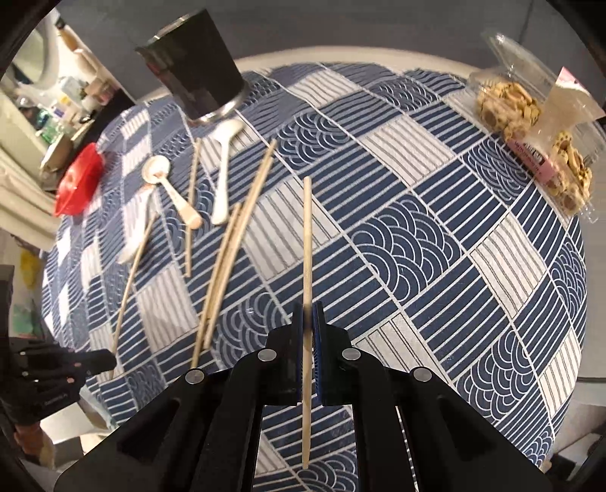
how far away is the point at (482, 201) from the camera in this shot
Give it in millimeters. approx. 163 mm
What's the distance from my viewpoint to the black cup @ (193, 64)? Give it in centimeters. approx. 19.1 cm
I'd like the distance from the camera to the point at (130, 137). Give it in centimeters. approx. 35.0 cm
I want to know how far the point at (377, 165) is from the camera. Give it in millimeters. approx. 196 mm
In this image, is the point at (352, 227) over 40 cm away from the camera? no
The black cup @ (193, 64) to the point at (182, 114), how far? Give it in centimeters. approx. 14.1 cm
